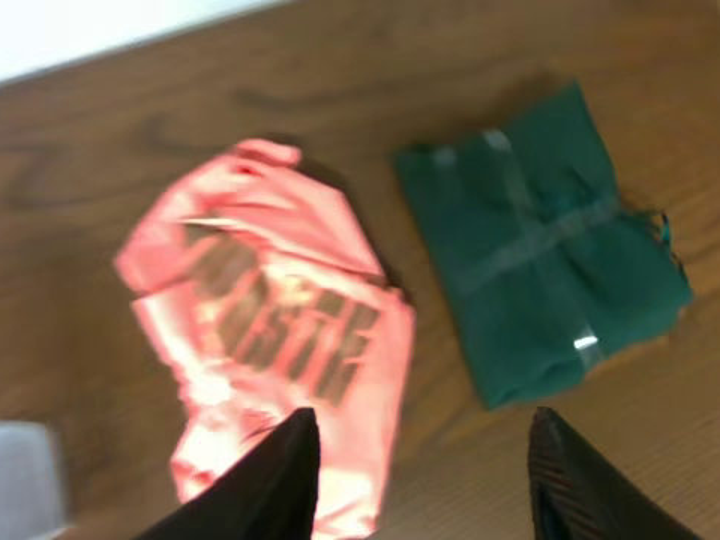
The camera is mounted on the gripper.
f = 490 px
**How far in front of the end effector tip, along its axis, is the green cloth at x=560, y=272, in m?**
0.199 metres

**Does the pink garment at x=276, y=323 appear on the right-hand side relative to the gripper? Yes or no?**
no

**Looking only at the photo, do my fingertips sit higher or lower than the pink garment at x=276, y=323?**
lower

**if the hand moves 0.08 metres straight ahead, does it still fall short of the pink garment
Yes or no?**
yes

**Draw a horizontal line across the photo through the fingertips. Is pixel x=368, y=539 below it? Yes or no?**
yes

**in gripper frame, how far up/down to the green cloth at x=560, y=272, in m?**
down 0.055 metres

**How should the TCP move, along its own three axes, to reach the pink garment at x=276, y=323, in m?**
left 0.086 metres; down 0.074 metres; forward 0.168 metres

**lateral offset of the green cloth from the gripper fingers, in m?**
right 0.082 metres

